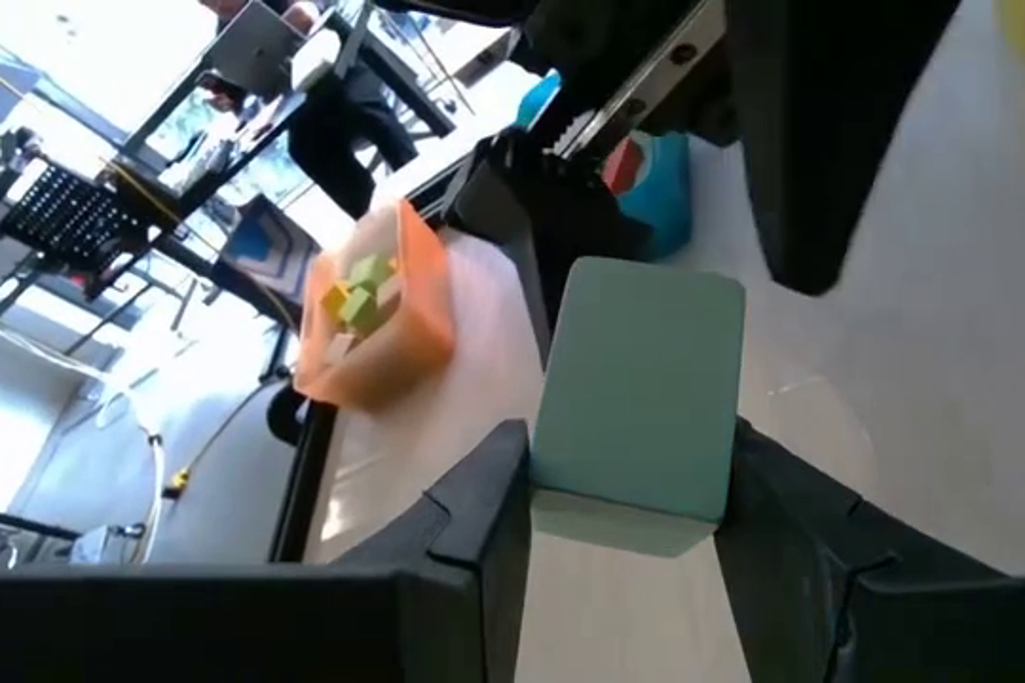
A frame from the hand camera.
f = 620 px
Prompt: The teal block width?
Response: 28 mm

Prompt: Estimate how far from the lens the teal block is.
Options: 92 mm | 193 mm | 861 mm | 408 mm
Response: 92 mm

